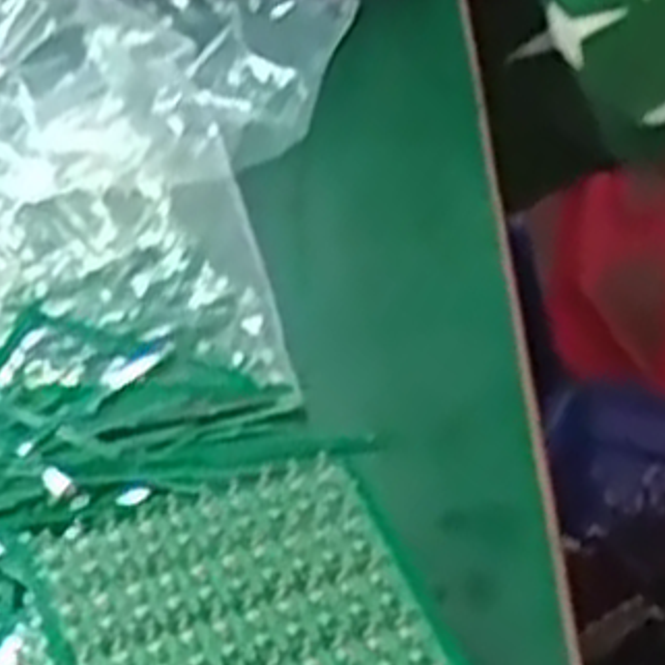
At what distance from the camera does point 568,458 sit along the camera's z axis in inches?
43.96

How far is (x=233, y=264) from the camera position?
56.7cm

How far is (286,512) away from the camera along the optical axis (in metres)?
0.399

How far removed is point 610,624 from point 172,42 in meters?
0.487

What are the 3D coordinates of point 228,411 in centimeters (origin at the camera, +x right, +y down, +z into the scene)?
(-3.2, 2.4, 50.8)

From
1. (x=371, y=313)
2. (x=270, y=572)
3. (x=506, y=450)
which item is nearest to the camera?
(x=270, y=572)

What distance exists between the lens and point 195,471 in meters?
0.486

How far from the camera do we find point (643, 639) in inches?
37.16

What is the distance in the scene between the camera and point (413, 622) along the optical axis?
0.368m

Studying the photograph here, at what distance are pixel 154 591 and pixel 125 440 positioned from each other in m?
0.122

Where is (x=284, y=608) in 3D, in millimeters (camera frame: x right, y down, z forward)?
(-11, 63, 375)

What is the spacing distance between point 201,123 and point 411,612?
11.24 inches

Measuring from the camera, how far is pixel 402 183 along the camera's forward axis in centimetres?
62.1

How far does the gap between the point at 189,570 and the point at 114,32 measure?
29.6 cm

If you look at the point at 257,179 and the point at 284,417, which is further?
the point at 257,179

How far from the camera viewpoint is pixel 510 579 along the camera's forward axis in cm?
44.0

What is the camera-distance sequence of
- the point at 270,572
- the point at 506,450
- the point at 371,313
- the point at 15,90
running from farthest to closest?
1. the point at 15,90
2. the point at 371,313
3. the point at 506,450
4. the point at 270,572

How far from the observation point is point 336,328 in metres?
0.533

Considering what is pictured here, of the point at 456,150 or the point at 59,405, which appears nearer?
the point at 59,405

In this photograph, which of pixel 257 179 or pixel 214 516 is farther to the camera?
pixel 257 179

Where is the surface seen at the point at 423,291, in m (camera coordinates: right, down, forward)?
(0.031, -0.014, 0.546)

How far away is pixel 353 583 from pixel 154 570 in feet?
0.153

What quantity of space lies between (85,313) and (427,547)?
0.498ft
